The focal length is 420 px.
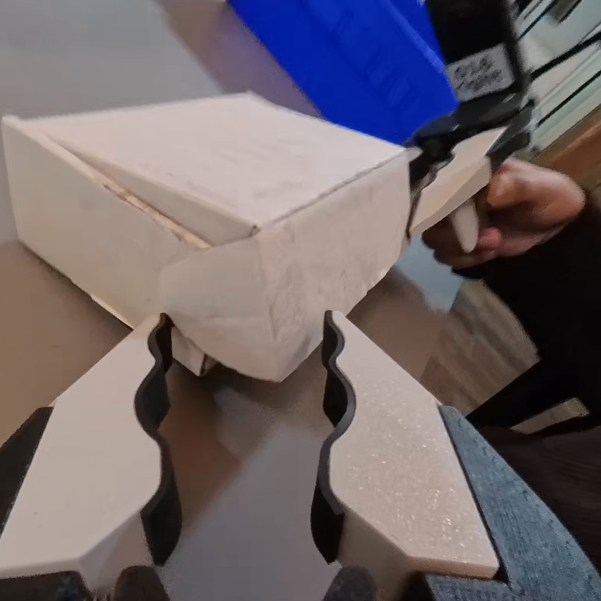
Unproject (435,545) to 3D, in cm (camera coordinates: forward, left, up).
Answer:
(6.3, -2.1, -3.8)

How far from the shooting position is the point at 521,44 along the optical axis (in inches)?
12.86

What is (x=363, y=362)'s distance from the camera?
0.108 m

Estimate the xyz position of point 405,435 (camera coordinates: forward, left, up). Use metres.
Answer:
(0.085, -0.021, -0.028)

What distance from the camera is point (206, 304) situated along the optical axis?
13.5 cm

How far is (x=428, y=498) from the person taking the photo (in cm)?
7.1

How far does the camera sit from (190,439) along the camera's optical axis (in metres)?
0.172

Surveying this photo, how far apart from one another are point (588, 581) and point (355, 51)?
0.458 m

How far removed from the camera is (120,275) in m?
0.152

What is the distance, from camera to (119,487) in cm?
6.6

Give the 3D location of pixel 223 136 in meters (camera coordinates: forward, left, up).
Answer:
(0.184, 0.034, 0.066)

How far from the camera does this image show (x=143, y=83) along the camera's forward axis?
0.305m

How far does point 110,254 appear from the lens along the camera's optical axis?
0.491ft
